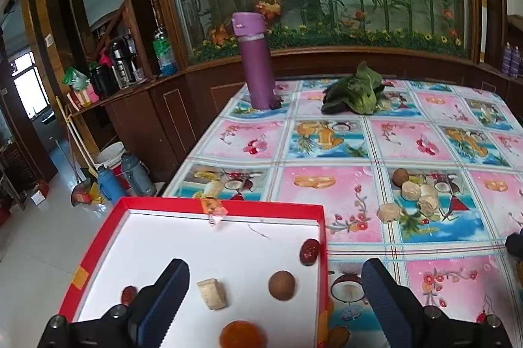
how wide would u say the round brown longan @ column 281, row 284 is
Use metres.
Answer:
0.024 metres
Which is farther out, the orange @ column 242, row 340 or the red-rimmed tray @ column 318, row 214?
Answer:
the red-rimmed tray
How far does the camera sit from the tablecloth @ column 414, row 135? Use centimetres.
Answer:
36.2 centimetres
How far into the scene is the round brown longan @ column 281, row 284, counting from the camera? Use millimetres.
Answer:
191 millimetres
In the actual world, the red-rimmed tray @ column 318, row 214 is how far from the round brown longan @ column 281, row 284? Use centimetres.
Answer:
8.7 centimetres
